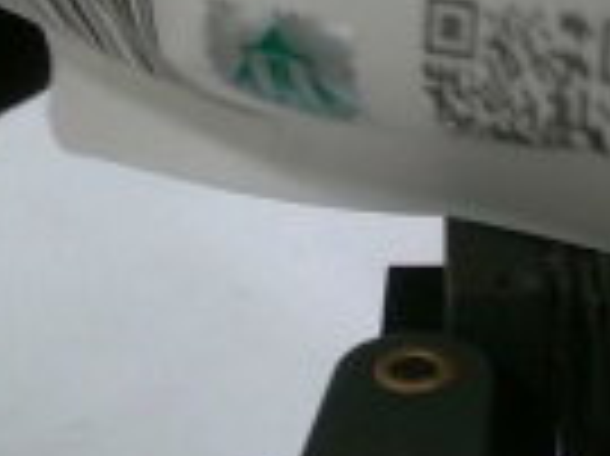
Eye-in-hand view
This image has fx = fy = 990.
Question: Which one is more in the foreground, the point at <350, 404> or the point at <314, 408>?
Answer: Should be the point at <350, 404>.

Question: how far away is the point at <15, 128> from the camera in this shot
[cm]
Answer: Somewhere near 40.0 cm.

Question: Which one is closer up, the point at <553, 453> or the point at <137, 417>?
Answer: It looks like the point at <553, 453> is nearer.

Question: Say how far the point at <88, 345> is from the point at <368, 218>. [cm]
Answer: 8.6 cm

